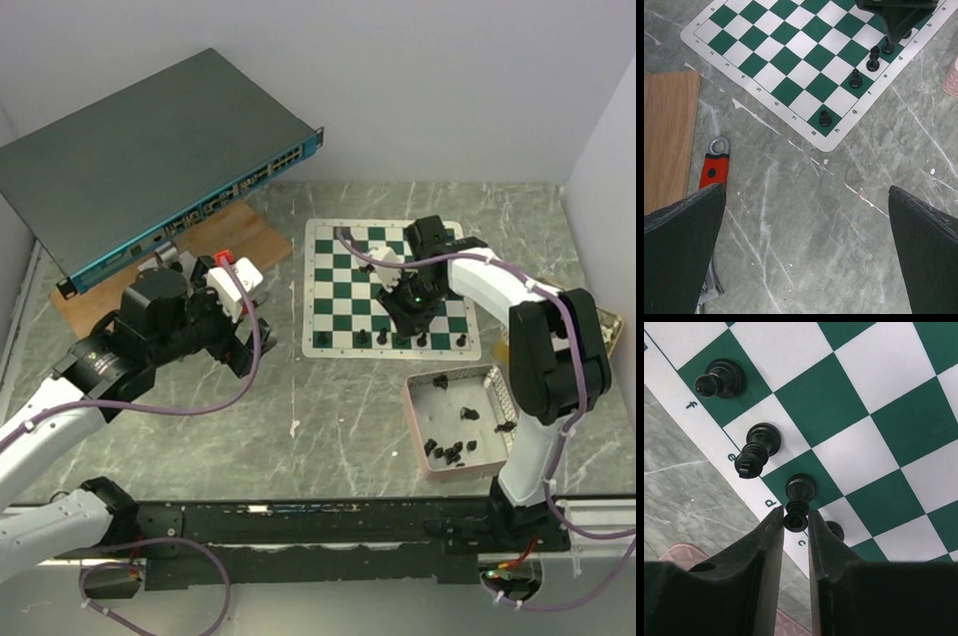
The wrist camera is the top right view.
Question: gripper has to go left to reach the board @ (802,46)?
Answer: Yes.

Question: gripper has to go right for the red-handled wrench @ (714,172)?
Answer: No.

Question: How far ahead of the fingertips, along the gripper's axis, is the board @ (802,46)?
Answer: 0.337 m.

Question: What depth would a depth sensor at the camera report for the red-handled wrench @ (714,172)?
Answer: 0.392 m.

